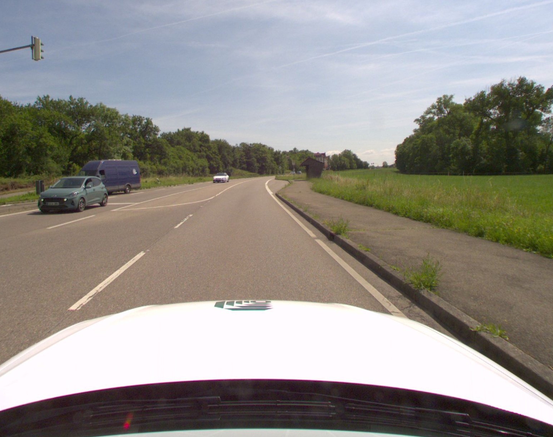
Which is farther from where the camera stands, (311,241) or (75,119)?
(75,119)

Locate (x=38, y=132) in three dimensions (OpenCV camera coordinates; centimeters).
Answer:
(-2804, -979, 3689)

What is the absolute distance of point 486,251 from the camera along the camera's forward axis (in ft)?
19.3

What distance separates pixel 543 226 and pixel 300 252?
4.20 metres

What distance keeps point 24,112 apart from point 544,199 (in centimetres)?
5129

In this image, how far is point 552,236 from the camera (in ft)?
19.0

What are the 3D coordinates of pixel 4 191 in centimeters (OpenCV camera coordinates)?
(-2514, -233, 2935)

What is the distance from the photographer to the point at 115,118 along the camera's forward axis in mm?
46379

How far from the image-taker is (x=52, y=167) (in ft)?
119

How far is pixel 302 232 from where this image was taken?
8.85 metres

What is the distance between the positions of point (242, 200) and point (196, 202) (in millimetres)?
2443

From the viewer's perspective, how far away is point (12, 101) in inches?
1538

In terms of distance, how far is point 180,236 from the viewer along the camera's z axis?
831 cm

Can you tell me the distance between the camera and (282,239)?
7945 mm

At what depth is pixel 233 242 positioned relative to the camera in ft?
24.7

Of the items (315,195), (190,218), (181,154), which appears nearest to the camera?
(190,218)

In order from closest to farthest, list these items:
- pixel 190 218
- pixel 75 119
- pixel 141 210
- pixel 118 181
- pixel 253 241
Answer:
pixel 253 241
pixel 190 218
pixel 141 210
pixel 118 181
pixel 75 119

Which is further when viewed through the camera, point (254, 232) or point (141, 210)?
point (141, 210)

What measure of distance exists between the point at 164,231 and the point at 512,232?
7.38 metres

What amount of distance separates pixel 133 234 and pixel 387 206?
763cm

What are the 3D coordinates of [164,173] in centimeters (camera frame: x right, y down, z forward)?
(-1993, -771, 5879)

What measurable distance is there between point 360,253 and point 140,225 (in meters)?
6.52

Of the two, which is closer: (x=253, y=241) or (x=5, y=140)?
(x=253, y=241)
